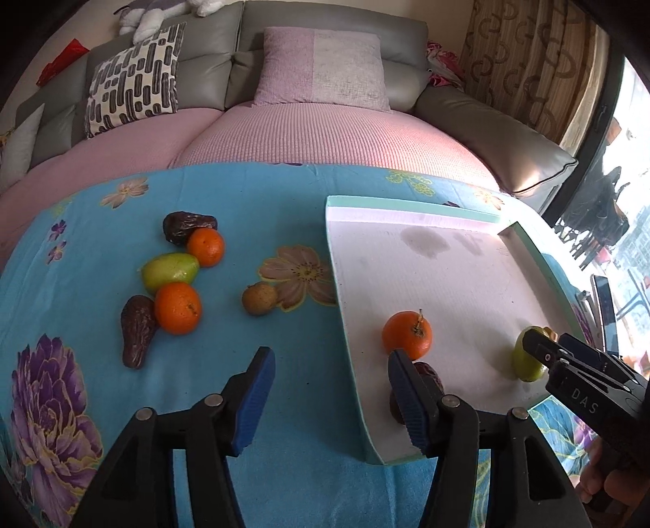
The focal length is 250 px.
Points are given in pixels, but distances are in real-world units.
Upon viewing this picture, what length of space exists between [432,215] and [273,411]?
10.35 inches

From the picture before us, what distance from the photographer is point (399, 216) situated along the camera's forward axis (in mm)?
267

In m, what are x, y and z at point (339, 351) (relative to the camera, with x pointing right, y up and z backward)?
(0.007, -0.047, -0.177)

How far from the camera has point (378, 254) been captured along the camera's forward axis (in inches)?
9.40

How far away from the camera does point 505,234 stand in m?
0.306

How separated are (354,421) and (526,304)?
0.245m

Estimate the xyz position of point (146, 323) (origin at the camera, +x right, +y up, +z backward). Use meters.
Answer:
(-0.133, -0.027, -0.144)

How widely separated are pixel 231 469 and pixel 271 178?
0.317m

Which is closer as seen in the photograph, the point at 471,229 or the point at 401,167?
the point at 471,229

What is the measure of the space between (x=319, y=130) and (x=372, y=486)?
0.531 m

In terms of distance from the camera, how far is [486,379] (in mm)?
172

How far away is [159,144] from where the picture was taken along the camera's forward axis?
397 mm

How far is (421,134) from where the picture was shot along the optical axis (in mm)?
499

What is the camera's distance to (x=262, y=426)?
13.7 centimetres

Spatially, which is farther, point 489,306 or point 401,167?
point 401,167

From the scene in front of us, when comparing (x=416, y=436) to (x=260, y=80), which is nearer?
(x=416, y=436)

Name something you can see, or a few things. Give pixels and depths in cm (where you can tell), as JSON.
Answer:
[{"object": "orange", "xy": [407, 335], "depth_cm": 15.7}, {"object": "pink cover", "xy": [325, 134], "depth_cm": 41.6}, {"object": "green fruit", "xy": [170, 272], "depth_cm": 16.9}, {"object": "dark wrinkled fruit", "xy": [430, 373]}, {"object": "white tray", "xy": [341, 283]}]

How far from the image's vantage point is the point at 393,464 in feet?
0.354
